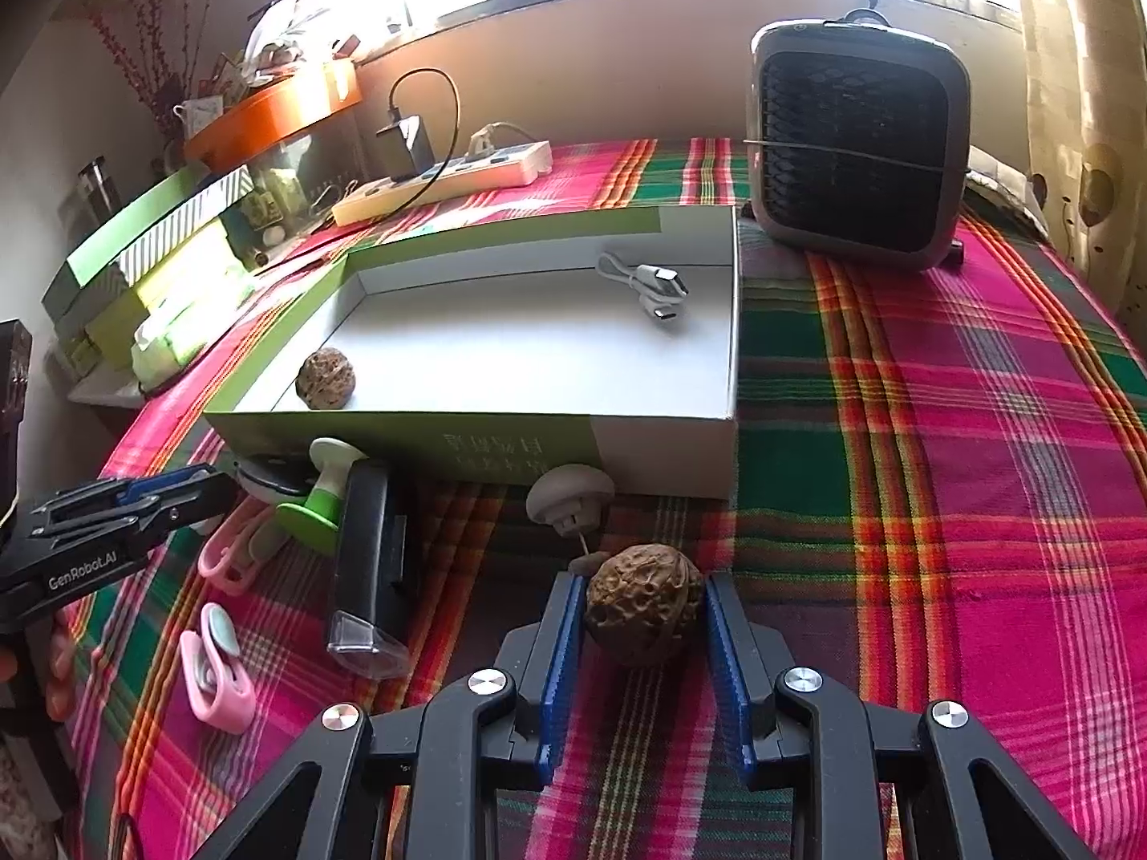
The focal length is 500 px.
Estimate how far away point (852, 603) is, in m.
0.124
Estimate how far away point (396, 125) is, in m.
0.371
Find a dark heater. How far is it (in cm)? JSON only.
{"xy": [857, 107], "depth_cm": 17.0}
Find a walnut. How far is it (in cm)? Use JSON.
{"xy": [643, 599], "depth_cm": 10.7}
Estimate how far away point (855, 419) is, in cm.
16.5
